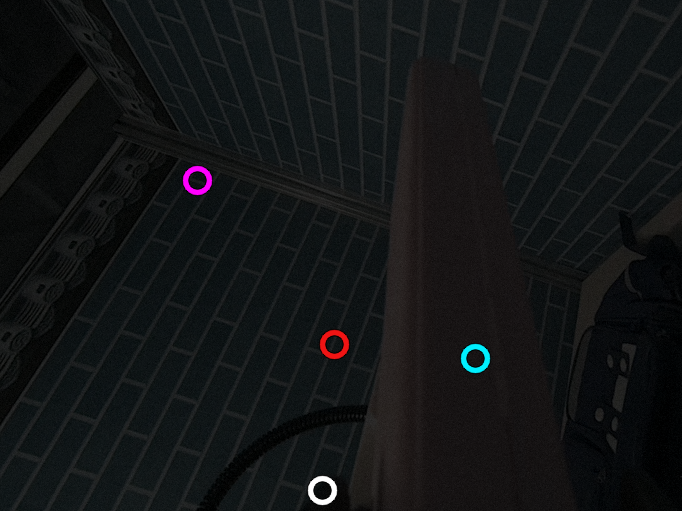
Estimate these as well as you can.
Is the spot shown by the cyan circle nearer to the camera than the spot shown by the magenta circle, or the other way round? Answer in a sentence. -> Of the spot shown by the magenta circle and the spot shown by the cyan circle, nearest the camera position is the spot shown by the cyan circle.
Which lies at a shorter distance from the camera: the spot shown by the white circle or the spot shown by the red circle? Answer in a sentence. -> The nearer to the camera, of the spot shown by the white circle and the spot shown by the red circle, is the spot shown by the white circle.
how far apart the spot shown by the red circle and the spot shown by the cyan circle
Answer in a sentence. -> Measured in 3D, the distance from the spot shown by the red circle to the spot shown by the cyan circle is 80.7 cm.
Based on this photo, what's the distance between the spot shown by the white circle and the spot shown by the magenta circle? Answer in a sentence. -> A straight line from the spot shown by the white circle to the spot shown by the magenta circle would be 95.6 cm long.
